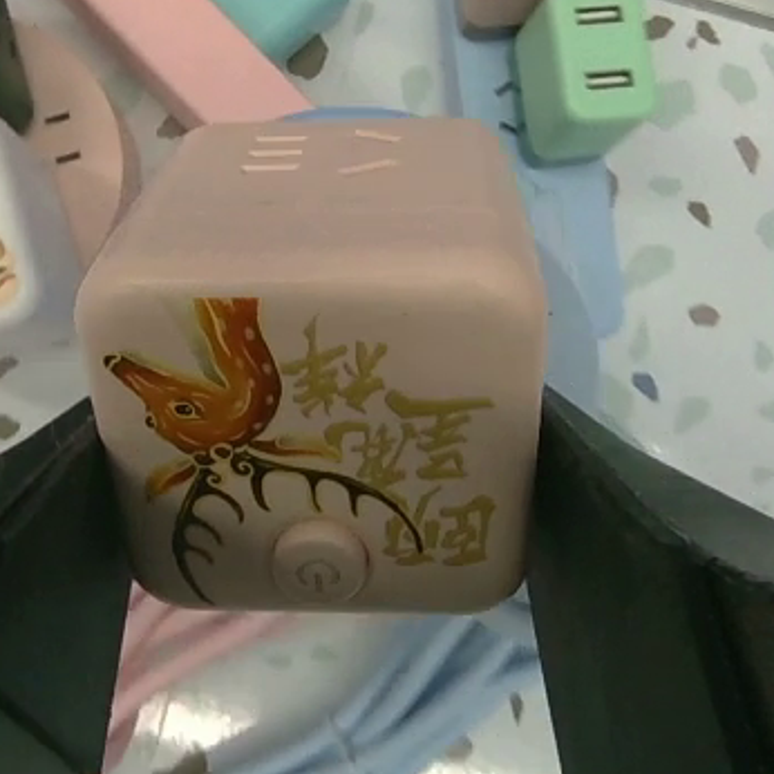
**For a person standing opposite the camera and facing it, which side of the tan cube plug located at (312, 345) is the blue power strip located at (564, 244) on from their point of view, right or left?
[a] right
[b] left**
[b] left

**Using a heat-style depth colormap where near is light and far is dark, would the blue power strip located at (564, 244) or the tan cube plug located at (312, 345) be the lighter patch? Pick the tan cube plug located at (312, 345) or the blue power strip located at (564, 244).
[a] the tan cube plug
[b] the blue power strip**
[a] the tan cube plug

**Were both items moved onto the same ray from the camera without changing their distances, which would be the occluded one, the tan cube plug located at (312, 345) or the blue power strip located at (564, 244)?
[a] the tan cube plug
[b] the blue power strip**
[b] the blue power strip

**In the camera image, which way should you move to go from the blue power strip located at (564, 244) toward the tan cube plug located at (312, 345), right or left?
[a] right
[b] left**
[b] left

